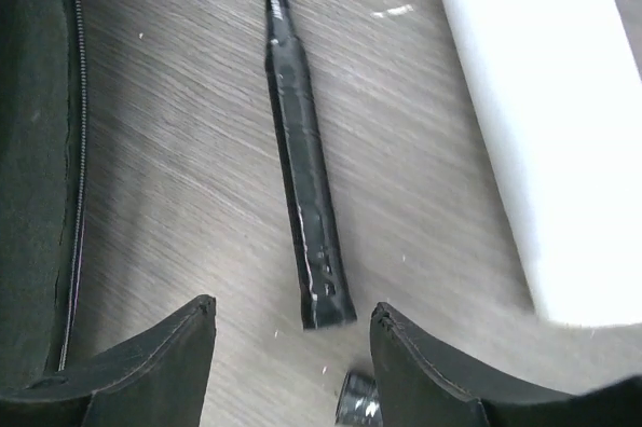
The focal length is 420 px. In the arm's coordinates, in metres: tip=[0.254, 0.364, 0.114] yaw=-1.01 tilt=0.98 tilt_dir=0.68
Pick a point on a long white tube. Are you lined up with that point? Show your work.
Long white tube: at (551, 74)
Going straight down, the gripper lands at: (315, 306)
Gap right in the image ≈ 0.105 m
Gap up in the image ≈ 0.099 m
Image right, in the arm's axes = (cos(yaw), sin(yaw)) = (cos(-1.01), sin(-1.01)) = (0.532, -0.847)
Image up, in the arm's axes = (-sin(yaw), cos(yaw)) = (0.847, 0.532)
Move = gap right * image right + gap up * image up = 0.105 * (0.532, -0.847) + 0.099 * (0.847, 0.532) = (0.140, -0.036) m
Goal = tip + move = (0.254, 0.364) + (0.140, -0.036) = (0.394, 0.328) m
Length of the move = sqrt(0.140^2 + (-0.036)^2) = 0.145 m
Lined up (within 0.02 m)? 0.145 >= 0.02, so no
